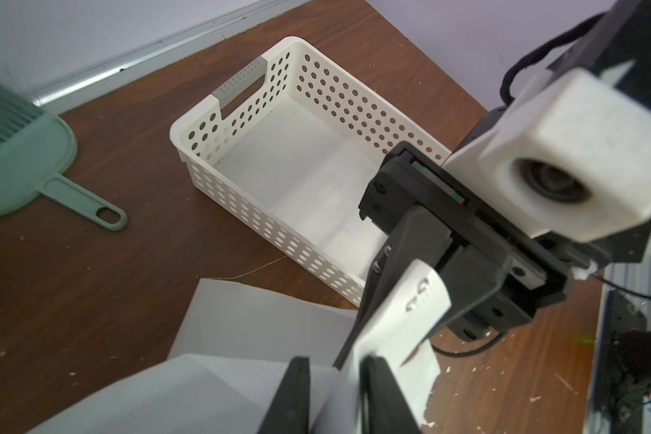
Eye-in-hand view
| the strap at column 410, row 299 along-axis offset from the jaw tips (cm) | 0.9 |
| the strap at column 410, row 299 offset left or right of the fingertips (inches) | right 0.9 |
